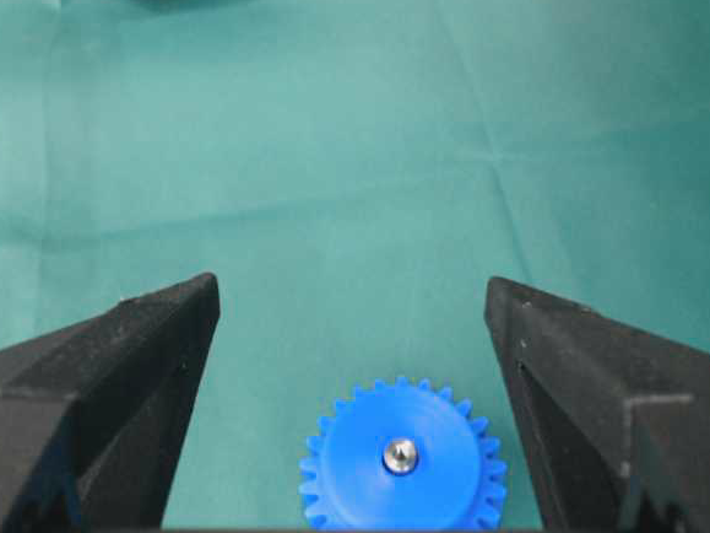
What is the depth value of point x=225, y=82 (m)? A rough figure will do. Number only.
0.47

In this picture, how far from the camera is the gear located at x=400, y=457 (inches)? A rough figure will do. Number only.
11

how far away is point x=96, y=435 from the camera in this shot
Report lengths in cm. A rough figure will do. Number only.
10

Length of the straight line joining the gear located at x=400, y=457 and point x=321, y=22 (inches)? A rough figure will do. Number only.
12

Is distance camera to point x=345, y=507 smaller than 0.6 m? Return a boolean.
true

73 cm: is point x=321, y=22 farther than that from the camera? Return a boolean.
false

